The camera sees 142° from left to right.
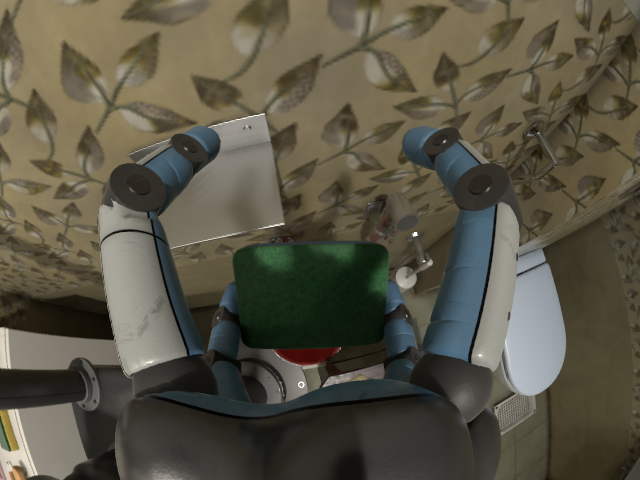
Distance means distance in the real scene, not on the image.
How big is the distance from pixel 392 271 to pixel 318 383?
1.898 feet

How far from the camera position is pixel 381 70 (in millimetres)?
193

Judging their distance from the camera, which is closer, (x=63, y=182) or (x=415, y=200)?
(x=63, y=182)

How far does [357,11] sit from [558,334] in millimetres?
1176

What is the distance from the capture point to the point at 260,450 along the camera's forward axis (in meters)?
0.03

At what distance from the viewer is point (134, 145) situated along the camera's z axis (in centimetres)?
20.0

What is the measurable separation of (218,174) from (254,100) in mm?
82

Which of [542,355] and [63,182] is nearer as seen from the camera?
[63,182]

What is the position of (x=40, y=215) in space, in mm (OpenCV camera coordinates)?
(-410, -36, 217)

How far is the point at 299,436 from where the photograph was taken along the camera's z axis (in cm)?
2.5

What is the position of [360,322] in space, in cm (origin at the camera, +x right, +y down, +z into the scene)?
(2.5, 5.0, 15.0)

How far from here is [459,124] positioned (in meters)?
0.28

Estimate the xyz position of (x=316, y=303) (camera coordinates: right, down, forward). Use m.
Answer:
(-0.002, 0.037, 0.149)

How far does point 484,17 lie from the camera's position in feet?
0.43

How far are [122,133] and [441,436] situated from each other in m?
0.28

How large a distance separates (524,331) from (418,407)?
1005mm

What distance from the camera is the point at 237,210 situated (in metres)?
0.23

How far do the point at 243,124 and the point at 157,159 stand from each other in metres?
0.18

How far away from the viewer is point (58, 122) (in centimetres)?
13.0

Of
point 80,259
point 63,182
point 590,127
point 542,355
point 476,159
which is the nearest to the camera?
point 476,159

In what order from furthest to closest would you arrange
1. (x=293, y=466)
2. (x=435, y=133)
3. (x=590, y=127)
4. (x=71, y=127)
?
(x=590, y=127) → (x=71, y=127) → (x=435, y=133) → (x=293, y=466)

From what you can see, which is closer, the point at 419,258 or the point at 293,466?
the point at 293,466

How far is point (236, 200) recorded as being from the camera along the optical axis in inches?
9.02
